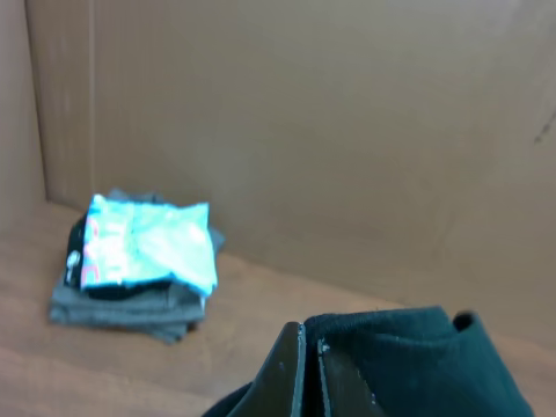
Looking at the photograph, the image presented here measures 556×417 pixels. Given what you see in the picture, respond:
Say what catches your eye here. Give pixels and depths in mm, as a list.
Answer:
- plain cardboard wall [345, 138]: 746 mm

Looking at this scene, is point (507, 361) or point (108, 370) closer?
point (108, 370)

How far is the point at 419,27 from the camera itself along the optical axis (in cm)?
61.6

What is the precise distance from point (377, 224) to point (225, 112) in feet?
1.352

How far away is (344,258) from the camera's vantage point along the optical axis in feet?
3.004

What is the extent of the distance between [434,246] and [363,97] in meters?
0.406

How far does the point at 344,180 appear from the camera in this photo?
799mm

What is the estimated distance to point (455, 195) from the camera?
0.789 metres

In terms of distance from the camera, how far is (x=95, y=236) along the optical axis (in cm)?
68.6

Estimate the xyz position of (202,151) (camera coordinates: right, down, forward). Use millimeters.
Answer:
(-154, -119, 798)

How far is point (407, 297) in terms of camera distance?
964 mm

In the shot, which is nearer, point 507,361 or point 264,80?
point 264,80

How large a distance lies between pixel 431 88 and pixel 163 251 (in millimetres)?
575

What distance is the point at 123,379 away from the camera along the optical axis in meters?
0.635

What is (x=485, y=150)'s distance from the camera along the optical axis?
0.725m

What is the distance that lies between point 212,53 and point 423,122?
41.3 centimetres

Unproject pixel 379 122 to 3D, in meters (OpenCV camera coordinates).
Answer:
(0.199, -0.168, 0.719)

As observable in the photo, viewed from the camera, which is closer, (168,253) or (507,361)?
(168,253)
